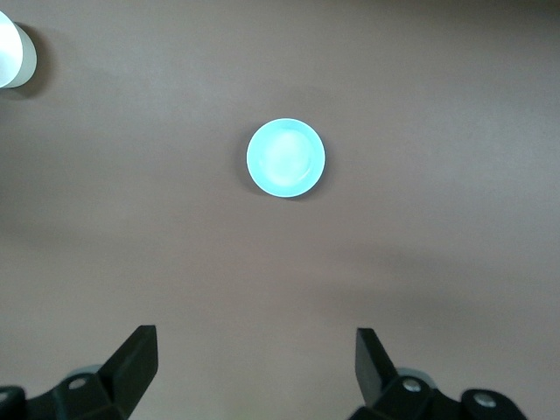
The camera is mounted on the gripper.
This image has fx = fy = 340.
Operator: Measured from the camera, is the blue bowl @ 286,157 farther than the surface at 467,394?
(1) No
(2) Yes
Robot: 2
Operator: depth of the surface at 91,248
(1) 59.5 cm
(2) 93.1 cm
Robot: 1
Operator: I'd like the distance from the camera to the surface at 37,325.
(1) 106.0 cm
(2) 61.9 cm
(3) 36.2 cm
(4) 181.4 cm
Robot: 2
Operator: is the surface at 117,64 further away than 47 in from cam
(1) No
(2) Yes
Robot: 1
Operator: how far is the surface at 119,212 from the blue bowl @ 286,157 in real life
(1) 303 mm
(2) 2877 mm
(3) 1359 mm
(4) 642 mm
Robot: 1
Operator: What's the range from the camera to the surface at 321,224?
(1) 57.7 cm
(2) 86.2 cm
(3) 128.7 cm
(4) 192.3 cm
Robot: 1
